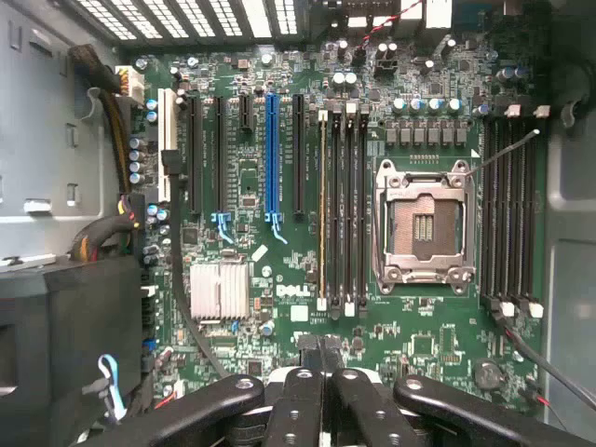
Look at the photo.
<question>Tell which is farther away: the point at 80,204 or the point at 422,422.</question>
<answer>point at 80,204</answer>
<question>How far off is the point at 180,62 from whoever took this picture (centimeters)? Leave out the unit.</question>
<answer>28.9</answer>
<question>Say the depth of the point at 129,354. (Unit: centimeters) Leave out the unit.</question>
<answer>25.6</answer>
<question>please estimate depth for the point at 436,358
(Unit: centimeters) Leave out the unit.</question>
<answer>28.6</answer>
<question>Report the depth value at the point at 345,117. (Unit: centimeters) Leave out the unit.</question>
<answer>27.4</answer>
<question>In this picture, how far from the camera is the point at 460,131 (centimeters)? Leave out the unit.</question>
<answer>27.1</answer>
